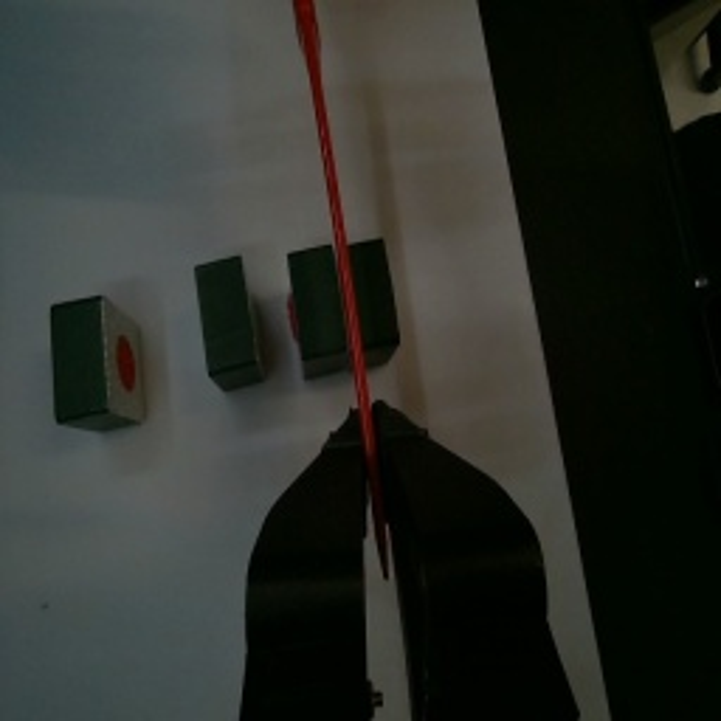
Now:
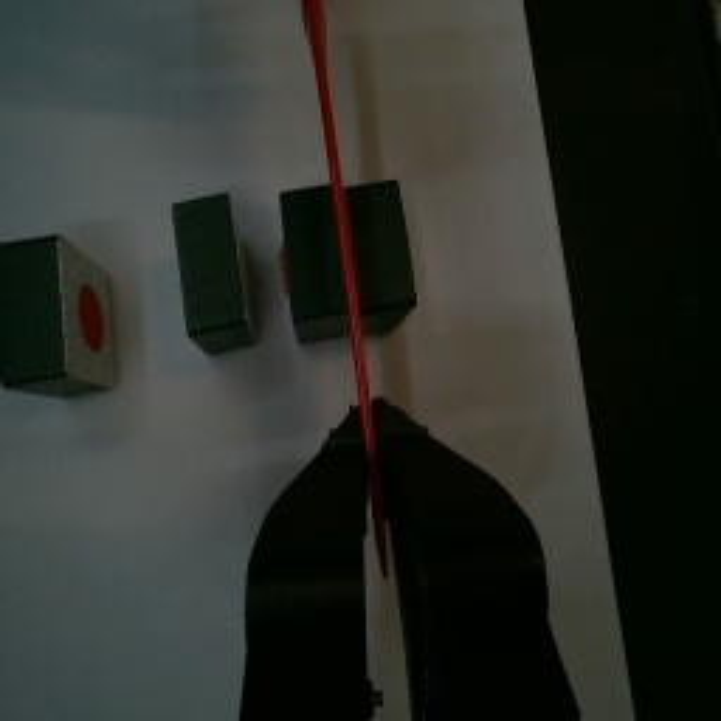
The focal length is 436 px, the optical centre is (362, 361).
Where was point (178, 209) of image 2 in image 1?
[200, 270]
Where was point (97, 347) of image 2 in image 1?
[130, 388]
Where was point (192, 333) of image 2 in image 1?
[212, 373]
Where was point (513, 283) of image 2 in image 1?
[488, 319]
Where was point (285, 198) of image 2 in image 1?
[292, 258]
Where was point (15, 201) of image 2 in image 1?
[61, 268]
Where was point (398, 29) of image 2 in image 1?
[383, 107]
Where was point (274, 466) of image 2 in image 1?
[282, 486]
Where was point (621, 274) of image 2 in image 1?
[583, 307]
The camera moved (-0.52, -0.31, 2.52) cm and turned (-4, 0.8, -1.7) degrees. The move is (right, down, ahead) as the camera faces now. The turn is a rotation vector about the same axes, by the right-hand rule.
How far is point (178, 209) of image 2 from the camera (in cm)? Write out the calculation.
In image 1: (200, 270)
Lens distortion: small, but non-square pixels can throw off triangulation
Depth: about 13.2 cm
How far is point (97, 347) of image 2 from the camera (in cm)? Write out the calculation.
In image 1: (130, 388)
Lens distortion: small
Without the rotation = (130, 388) rotated by (4, -0.8, 1.7) degrees = (122, 351)
Parallax in x = 122 - 97 = 25 px
Pixels from centre = 122 - 362 = -240 px
Depth = (focal length * move right - pixels from centre * move ahead) / parallax = (436 * (-0.52) - (-240) * 2.52) / 25 = (-226.72 - (-604.8)) / 25 = 378.08 / 25 = 15.1 cm
